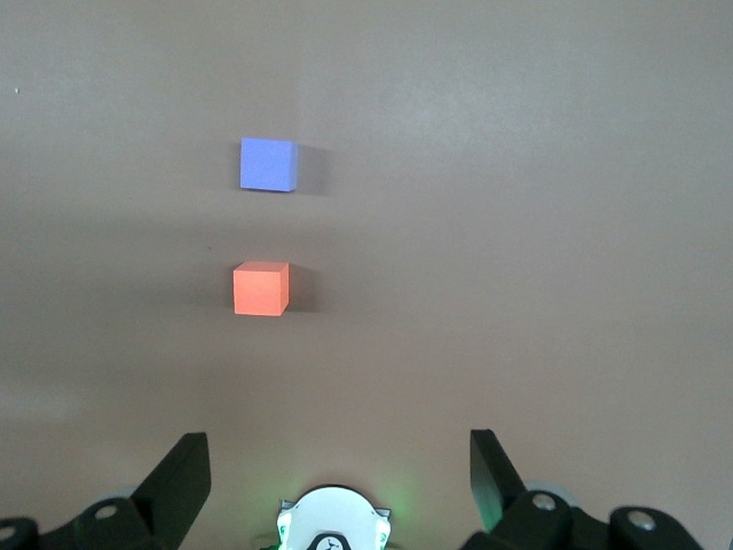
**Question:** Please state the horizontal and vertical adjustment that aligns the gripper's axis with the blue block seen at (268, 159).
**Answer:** Left: 11 centimeters; up: 16 centimeters

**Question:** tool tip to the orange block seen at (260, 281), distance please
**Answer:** 44 centimeters

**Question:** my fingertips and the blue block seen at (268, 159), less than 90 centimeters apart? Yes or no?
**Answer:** Yes

